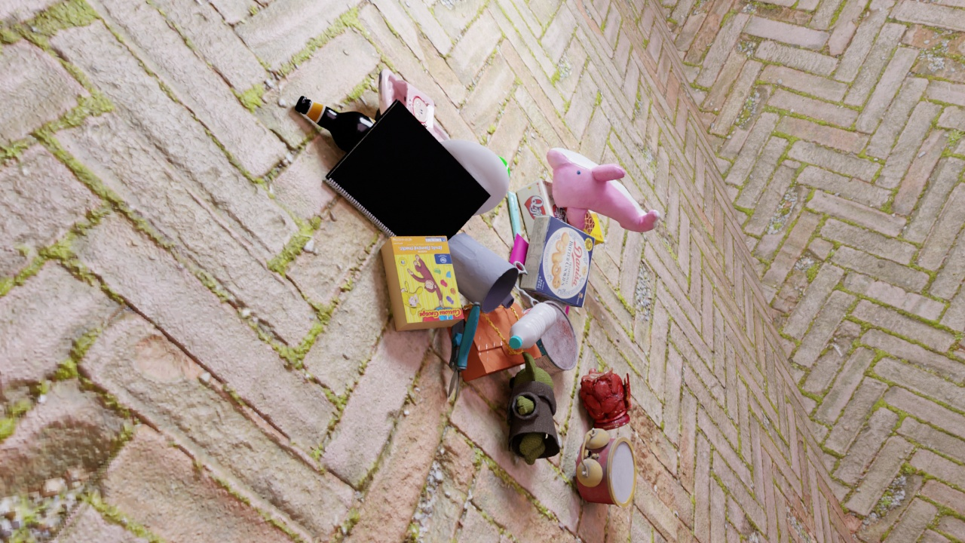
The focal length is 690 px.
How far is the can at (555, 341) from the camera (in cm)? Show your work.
Edges: (552, 302), (557, 371)
Real size parallel to the image plane ≈ 12.4 cm
Apparent size = √((557 - 552)² + (371 - 302)²) = 69 px
Distance from the camera = focal length · real size / apparent size = 690 · 12.4 / 69 = 124.0 cm
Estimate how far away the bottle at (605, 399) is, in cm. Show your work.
Edges: (608, 370), (608, 430)
Real size parallel to the image plane ≈ 11.3 cm
Apparent size = 430 - 370 = 60 px
Distance from the camera = focal length · real size / apparent size = 690 · 11.3 / 60 = 130.0 cm
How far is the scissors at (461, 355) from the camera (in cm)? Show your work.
Edges: (475, 302), (449, 399)
Real size parallel to the image plane ≈ 14.4 cm
Apparent size = √((475 - 449)² + (399 - 302)²) = 100 px
Distance from the camera = focal length · real size / apparent size = 690 · 14.4 / 100 = 99.4 cm
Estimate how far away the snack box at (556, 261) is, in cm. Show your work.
Edges: (564, 221), (545, 300)
Real size parallel to the image plane ≈ 15.3 cm
Apparent size = √((564 - 545)² + (300 - 221)²) = 81 px
Distance from the camera = focal length · real size / apparent size = 690 · 15.3 / 81 = 130.3 cm
